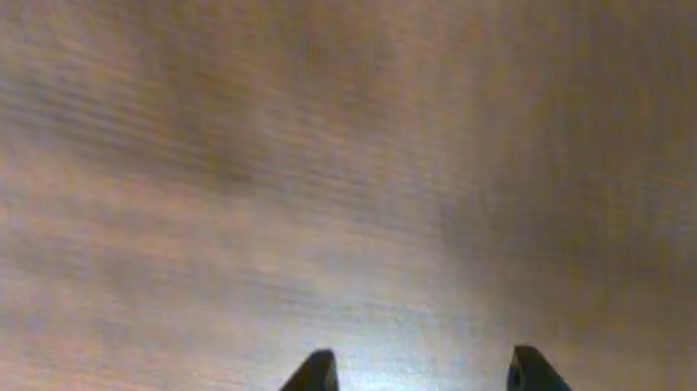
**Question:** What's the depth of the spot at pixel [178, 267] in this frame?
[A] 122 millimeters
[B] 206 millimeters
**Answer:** [A]

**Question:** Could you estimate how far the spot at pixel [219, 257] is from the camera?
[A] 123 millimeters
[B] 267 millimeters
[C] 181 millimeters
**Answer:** [A]

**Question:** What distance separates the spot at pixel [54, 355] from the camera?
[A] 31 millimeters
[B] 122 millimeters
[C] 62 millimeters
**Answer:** [B]

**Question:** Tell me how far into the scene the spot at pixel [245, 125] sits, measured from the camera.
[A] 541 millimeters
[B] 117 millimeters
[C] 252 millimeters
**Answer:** [B]

